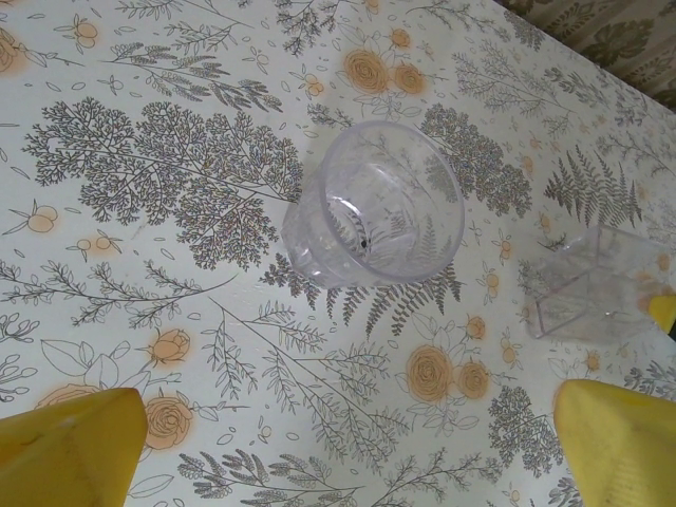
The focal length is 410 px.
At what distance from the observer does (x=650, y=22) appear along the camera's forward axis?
445mm

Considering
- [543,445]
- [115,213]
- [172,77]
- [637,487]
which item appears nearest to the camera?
[637,487]

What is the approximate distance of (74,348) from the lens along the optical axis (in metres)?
0.208

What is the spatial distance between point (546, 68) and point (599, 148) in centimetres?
10.6

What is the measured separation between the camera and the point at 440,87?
14.30 inches

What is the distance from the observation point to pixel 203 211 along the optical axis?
0.251 metres

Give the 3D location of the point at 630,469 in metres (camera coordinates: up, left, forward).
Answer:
(-0.037, -0.050, 0.071)

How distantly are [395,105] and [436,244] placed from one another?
0.161 metres

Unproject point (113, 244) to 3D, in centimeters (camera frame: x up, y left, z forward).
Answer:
(0.5, 12.6, 22.6)

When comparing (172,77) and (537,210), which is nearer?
(172,77)

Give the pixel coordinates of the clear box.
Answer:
[592,285]

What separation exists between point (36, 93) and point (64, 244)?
8.7cm

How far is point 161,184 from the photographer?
9.58 inches

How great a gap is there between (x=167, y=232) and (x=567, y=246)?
13.81 inches

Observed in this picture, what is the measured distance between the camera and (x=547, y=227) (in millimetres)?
384

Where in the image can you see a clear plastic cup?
(375, 206)

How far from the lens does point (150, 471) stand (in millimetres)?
211

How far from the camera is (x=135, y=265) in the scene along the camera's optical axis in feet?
0.749

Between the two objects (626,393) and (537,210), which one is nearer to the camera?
(626,393)
